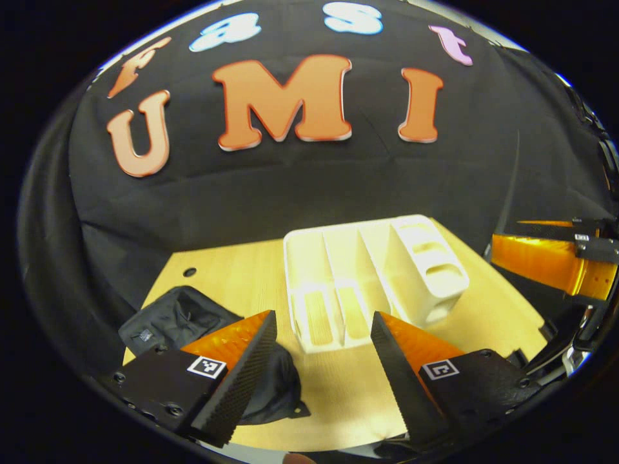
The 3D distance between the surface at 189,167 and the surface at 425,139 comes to 25.7 inches.
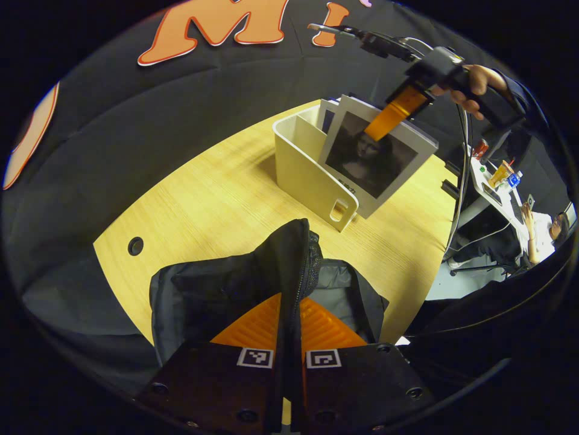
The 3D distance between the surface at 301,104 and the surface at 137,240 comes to 33.9 inches.
